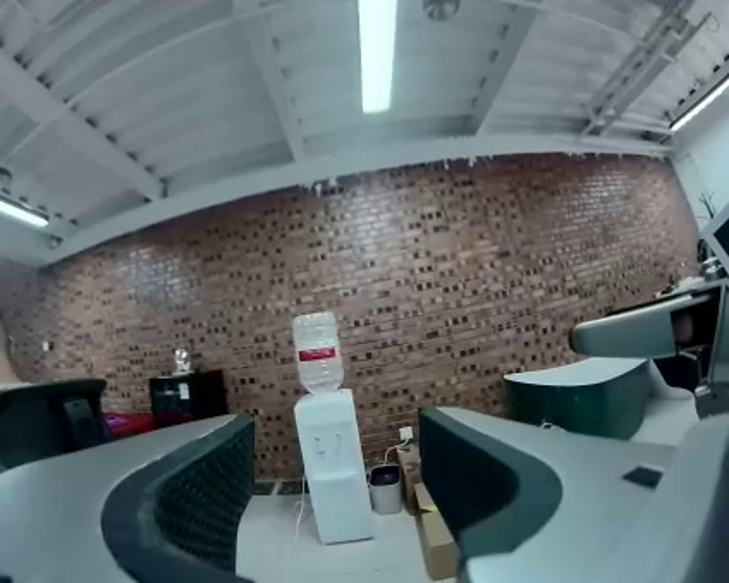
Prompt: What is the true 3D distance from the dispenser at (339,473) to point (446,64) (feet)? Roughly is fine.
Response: 9 ft.

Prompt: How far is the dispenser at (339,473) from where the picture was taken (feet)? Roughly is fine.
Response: 4 ft.

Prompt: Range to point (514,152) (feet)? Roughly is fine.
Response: 7 ft.

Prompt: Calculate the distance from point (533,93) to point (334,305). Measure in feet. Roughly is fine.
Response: 9 ft.

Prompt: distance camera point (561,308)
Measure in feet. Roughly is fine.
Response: 6 ft.

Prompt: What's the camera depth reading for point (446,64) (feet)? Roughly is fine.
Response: 5 ft.

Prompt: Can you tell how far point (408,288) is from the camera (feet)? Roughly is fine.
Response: 6 ft.

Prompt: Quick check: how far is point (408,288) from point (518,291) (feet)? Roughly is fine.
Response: 3 ft.

